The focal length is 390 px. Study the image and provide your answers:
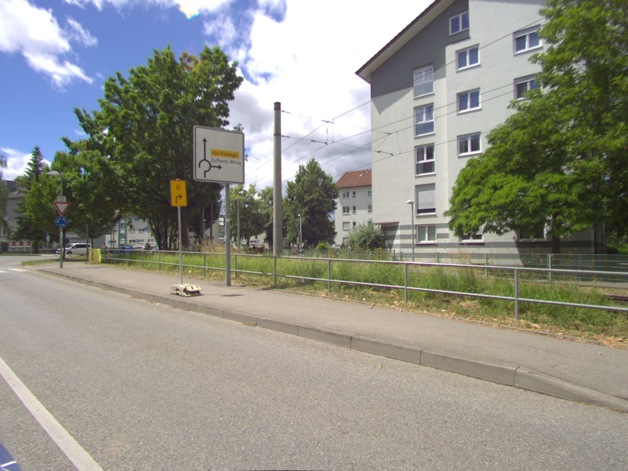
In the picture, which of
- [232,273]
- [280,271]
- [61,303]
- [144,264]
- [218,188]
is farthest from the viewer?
[218,188]

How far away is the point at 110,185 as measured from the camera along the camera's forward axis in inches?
908

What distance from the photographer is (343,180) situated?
74.7 meters

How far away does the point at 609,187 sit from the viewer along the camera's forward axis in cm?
1500

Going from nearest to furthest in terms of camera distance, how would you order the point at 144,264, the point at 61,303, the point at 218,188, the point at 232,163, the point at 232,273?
the point at 61,303, the point at 232,163, the point at 232,273, the point at 144,264, the point at 218,188

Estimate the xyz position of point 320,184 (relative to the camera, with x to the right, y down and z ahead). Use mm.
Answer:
(872, -7601, 59878)

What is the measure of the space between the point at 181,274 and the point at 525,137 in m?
15.2

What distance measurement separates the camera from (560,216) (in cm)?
1630

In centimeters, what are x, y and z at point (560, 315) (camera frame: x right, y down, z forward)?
(420, 133, 702)

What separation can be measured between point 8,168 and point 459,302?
74.1 metres

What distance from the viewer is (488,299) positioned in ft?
25.6

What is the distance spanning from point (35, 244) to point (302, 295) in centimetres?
6385

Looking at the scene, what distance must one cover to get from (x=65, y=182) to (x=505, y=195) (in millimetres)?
24677

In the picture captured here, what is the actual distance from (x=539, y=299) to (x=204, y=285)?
825cm

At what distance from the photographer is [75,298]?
10.2m

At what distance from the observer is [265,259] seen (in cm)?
1278

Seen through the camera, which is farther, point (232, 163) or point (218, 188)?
point (218, 188)

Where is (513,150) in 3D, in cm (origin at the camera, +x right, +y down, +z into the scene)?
(872, -365, 1783)

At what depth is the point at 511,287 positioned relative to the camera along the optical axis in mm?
7690

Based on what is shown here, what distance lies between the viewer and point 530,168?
17416 mm

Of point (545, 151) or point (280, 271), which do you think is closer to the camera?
point (280, 271)

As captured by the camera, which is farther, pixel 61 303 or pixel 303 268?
pixel 303 268

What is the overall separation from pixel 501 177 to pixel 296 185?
45889 millimetres
